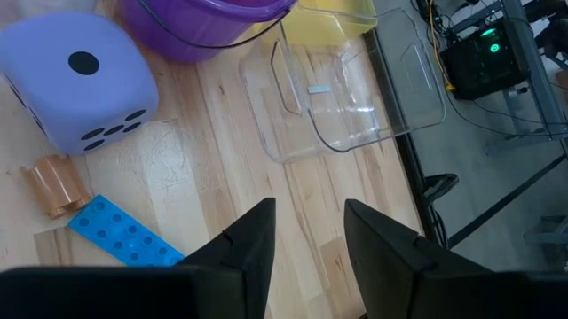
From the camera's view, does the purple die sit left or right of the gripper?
Left
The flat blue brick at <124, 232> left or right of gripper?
Left
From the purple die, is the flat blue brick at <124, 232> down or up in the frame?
Down
